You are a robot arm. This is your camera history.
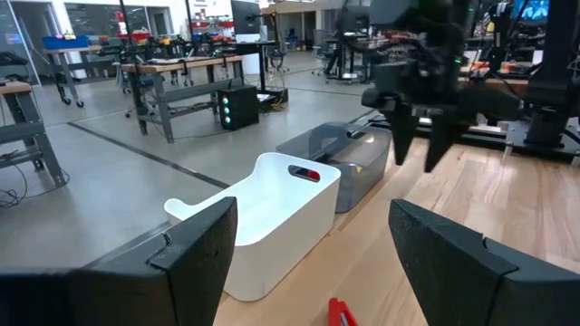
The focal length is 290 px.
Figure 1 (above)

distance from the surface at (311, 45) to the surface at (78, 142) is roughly 435 cm
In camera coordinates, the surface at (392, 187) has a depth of 51 cm.
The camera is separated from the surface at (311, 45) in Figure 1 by 585 cm.
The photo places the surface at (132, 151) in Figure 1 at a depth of 319 cm.
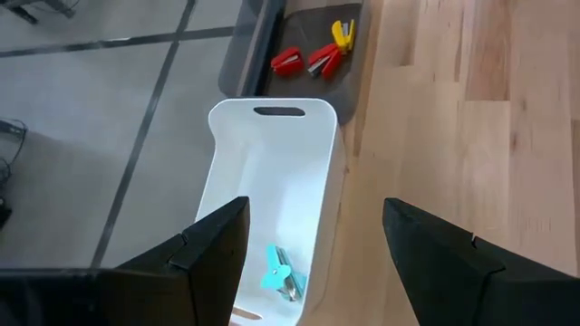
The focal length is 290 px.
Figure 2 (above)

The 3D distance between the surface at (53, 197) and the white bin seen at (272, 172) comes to 219 cm.
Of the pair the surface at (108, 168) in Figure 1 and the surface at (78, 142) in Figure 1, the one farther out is the surface at (78, 142) in Figure 1.
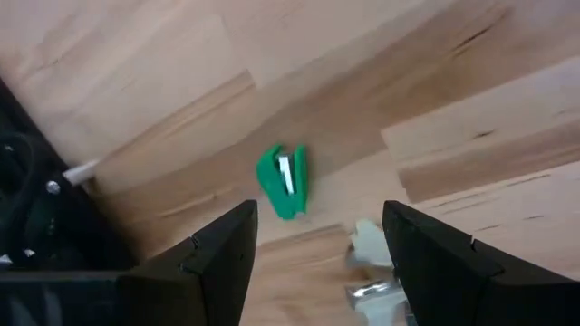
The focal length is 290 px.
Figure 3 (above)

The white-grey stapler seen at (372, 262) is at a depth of 18 cm.
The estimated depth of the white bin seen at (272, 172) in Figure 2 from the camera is 34 cm.
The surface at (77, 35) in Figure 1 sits 486 cm from the camera.
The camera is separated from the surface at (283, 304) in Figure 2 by 28 cm.
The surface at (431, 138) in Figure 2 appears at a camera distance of 29 cm.
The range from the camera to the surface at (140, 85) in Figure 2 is 193 cm.
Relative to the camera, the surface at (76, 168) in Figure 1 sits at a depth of 282 cm.
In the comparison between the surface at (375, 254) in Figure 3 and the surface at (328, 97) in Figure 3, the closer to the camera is the surface at (328, 97) in Figure 3.
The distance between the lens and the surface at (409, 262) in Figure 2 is 9 cm.
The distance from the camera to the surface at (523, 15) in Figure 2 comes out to 30 cm.
